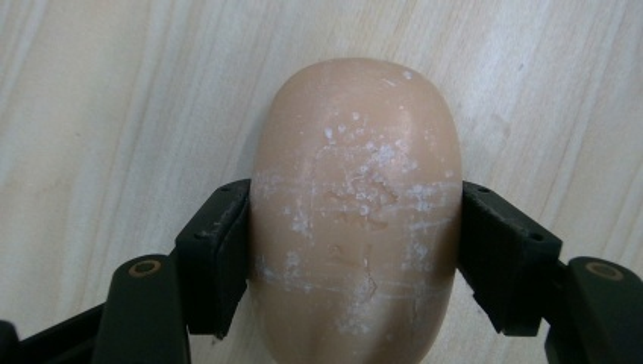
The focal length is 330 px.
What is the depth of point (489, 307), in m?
0.075
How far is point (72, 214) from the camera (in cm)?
11.0
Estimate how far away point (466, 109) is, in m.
0.107
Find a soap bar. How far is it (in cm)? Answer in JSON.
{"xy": [355, 190], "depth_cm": 7.1}
